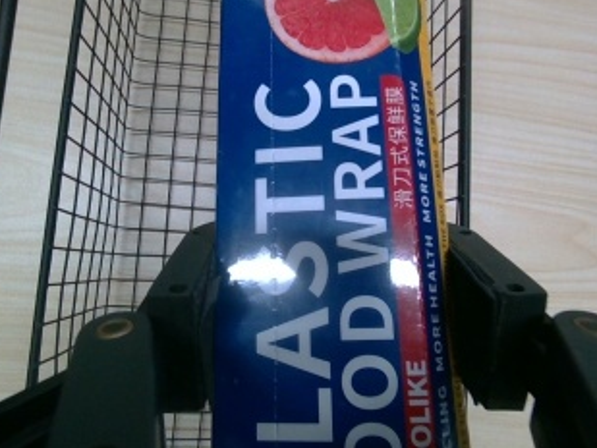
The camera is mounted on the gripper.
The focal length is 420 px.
1. For the log: distance between the surface at column 242, row 178 and the plastic wrap box at column 323, row 234?
2.0cm.
2. The surface at column 47, row 313 or the surface at column 47, row 228: which one is nearer the camera?
The surface at column 47, row 228.
3. From this vantage point, how far off is the surface at column 145, row 45?
22.6cm.
4. Check which of the surface at column 460, row 182 and the plastic wrap box at column 323, row 234 is farther from the camera.
The surface at column 460, row 182.
5. farther from camera: the surface at column 37, row 358 than the surface at column 242, row 178? Write 1 for yes and 0 for no.
1
6. Estimate the camera's range to the surface at column 302, row 58.
9.0cm.
